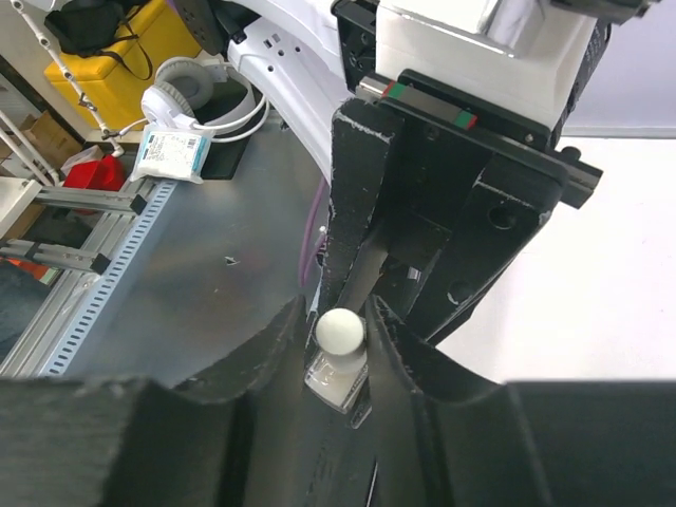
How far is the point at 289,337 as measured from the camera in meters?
0.103

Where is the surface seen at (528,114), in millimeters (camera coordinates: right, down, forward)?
(54, -41, 117)

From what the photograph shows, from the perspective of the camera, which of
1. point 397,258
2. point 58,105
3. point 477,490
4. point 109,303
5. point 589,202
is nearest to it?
point 477,490

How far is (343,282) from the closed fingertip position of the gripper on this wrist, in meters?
0.011

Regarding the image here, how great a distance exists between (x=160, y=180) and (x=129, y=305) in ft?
0.841

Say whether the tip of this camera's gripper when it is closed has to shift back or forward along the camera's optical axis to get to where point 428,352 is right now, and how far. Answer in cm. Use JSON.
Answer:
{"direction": "back", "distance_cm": 5.5}

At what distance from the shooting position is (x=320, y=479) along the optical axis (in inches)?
16.95

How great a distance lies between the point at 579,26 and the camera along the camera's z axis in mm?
94

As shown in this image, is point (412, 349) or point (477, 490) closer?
point (477, 490)

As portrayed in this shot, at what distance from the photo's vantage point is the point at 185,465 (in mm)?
39

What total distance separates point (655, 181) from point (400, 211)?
1.767ft

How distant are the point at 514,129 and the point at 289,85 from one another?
317mm

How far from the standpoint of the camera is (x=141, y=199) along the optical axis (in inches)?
28.70

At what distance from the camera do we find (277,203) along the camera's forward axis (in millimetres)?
658

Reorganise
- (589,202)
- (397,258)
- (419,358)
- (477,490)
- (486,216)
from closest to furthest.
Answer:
(477,490), (419,358), (486,216), (397,258), (589,202)

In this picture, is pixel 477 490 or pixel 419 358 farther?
pixel 419 358

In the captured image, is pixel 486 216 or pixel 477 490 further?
pixel 486 216

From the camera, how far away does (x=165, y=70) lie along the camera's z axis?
2.417 ft

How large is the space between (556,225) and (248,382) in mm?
545

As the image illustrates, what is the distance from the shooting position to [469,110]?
0.122 meters

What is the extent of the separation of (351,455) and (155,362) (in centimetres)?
29.6

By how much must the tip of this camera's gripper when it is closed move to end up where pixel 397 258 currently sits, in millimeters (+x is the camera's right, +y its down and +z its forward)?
(27, -18, 34)

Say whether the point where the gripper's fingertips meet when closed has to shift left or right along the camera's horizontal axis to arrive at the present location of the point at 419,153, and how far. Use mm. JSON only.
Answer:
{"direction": "right", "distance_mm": 27}

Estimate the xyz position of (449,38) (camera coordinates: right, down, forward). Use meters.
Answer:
(0.030, -0.060, 0.112)

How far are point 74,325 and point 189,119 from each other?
37.9 cm

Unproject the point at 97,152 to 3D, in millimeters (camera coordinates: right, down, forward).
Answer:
(-1294, -569, 2188)

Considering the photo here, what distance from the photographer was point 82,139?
2325 mm
